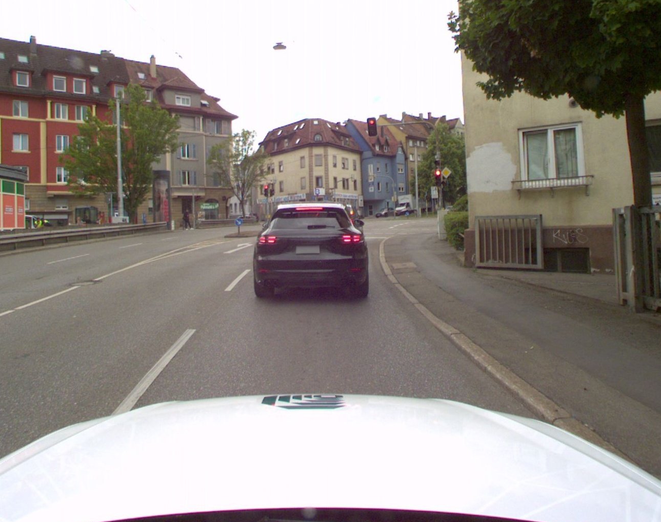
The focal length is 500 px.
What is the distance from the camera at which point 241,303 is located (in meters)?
8.09

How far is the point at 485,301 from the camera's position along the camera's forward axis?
300 inches

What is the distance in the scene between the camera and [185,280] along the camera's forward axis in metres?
10.7

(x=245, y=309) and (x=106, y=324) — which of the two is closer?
(x=106, y=324)

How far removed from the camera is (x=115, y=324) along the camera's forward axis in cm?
674

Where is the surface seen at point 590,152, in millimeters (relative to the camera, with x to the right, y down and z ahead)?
(5131, -2171, 10150)

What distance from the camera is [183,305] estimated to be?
26.1ft

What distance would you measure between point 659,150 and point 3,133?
53.8 m

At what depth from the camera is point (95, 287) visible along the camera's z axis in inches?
385

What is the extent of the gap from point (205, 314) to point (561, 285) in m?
5.82

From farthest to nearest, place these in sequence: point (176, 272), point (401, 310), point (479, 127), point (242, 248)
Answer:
point (242, 248) → point (176, 272) → point (479, 127) → point (401, 310)

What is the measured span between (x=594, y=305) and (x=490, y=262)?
4.49 m

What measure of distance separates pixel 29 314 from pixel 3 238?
43.6 ft

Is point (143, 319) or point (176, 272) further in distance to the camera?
point (176, 272)

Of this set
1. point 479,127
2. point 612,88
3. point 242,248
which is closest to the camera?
point 612,88

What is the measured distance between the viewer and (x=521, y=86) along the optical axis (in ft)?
22.5

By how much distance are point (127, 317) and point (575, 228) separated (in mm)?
8583

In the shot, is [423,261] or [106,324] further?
[423,261]

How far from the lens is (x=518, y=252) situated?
431 inches

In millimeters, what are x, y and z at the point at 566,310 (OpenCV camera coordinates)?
(2888, 579, 6505)

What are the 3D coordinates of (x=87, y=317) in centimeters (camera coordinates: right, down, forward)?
(-358, 80, 715)

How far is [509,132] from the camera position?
1089 centimetres

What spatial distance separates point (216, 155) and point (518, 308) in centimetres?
5197
